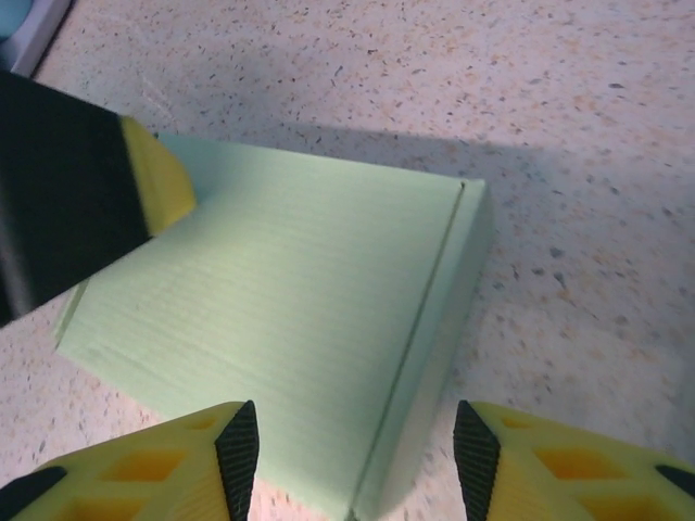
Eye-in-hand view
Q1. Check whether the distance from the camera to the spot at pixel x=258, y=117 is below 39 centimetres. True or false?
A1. True

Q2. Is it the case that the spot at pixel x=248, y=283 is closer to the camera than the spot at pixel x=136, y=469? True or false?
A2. False

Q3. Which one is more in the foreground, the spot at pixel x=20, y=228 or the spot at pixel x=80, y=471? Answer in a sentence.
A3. I'd say the spot at pixel x=80, y=471.

